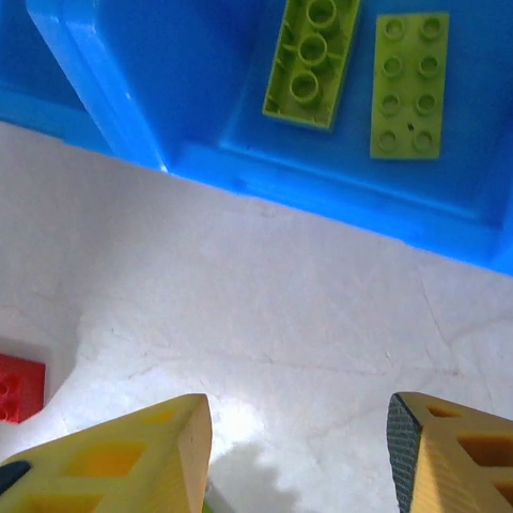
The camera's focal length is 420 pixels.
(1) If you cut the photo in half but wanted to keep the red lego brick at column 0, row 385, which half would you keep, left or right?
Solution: Left.
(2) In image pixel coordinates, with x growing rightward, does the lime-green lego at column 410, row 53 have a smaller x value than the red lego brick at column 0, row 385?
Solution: No.
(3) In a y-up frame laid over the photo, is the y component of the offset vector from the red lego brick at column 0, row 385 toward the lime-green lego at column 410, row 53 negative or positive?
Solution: Positive.
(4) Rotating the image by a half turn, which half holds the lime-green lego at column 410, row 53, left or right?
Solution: Left.
